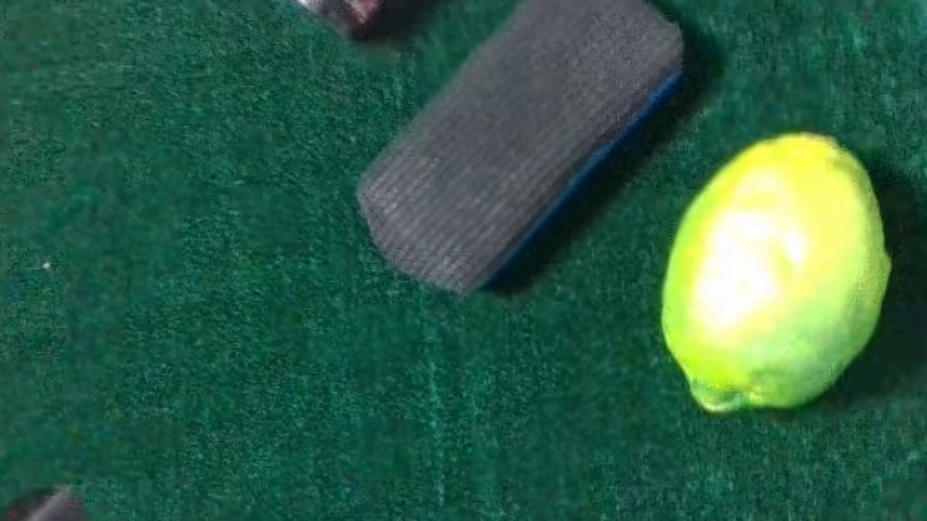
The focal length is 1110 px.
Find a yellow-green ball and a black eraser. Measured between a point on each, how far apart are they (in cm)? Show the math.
Yellow-green ball: at (778, 277), depth ≈ 31.2 cm
Black eraser: at (519, 132), depth ≈ 36.0 cm
Gap in the image plane ≈ 8.5 cm
Depth gap = 36.0 - 31.2 = 4.8 cm
Total distance = √(gap in the image plane² + depth gap²) = √(8.5² + 4.8²) = 9.8 cm
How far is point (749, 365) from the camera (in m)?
0.319
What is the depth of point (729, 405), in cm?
33.9
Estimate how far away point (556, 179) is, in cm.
36.0
